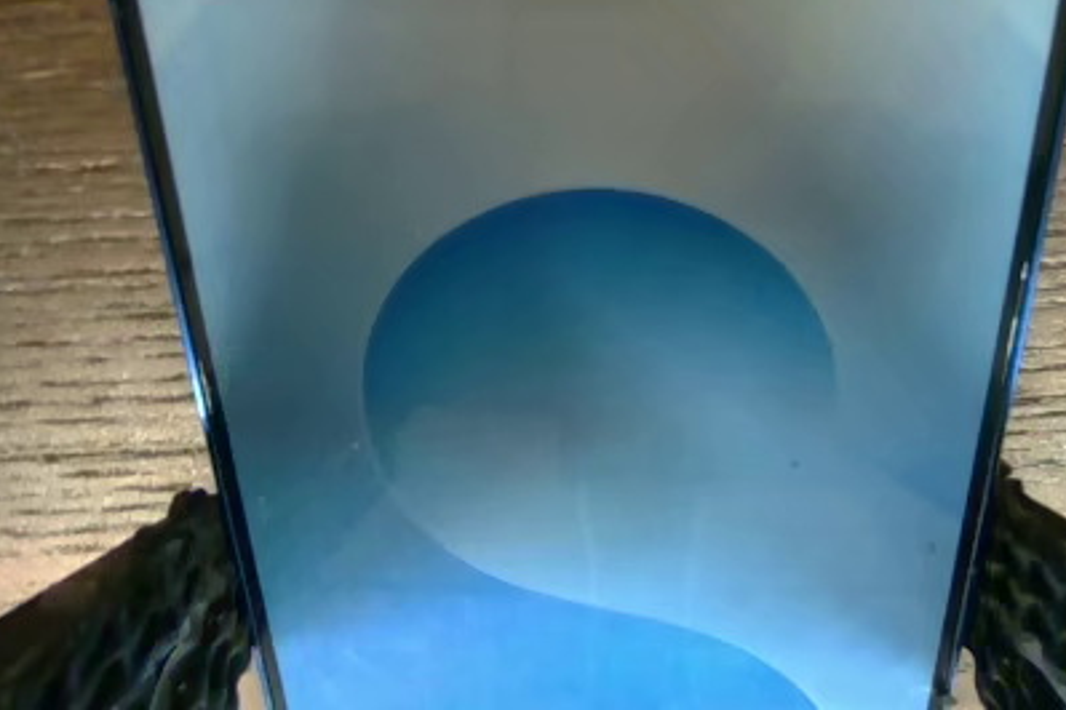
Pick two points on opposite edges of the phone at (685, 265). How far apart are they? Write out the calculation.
Physical size ~ 7.3 cm
Opposite edges: (169, 265), (1035, 265)
Apparent size = 1035 - 169 = 866 px
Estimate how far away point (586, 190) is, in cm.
6.9
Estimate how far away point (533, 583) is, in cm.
8.6
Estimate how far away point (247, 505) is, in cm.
8.2
